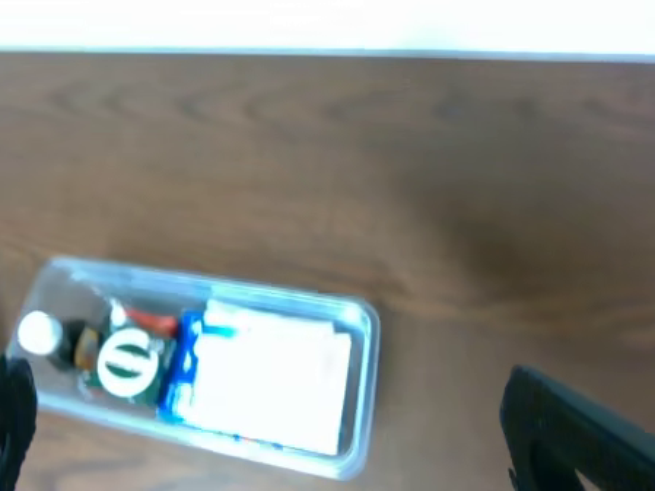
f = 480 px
Measured along the approach axis, the fingertips are short of the container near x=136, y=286 by 332 millimeters.
The off-center distance of the container from the gripper centerline is 133 millimeters left.
